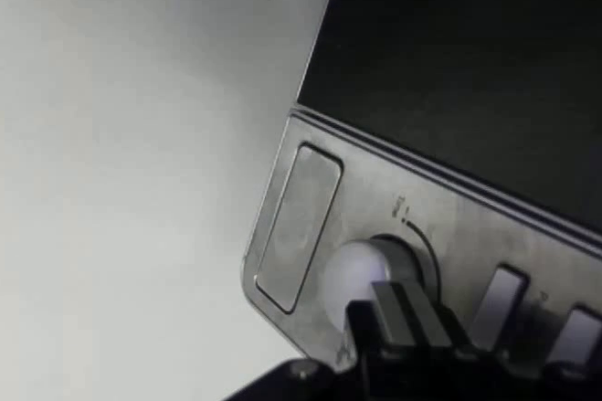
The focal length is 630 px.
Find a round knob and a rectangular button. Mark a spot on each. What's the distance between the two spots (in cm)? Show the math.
Round knob: at (377, 259), depth ≈ 18.3 cm
Rectangular button: at (316, 170), depth ≈ 22.5 cm
Difference across the image ≈ 3.5 cm
Depth difference = 22.5 − 18.3 = 4.2 cm
Distance = √(difference across the image² + depth difference²) = √(3.5² + 4.2²) = 5.5 cm
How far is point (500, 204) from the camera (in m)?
0.165
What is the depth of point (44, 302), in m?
0.230
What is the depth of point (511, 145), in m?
0.165
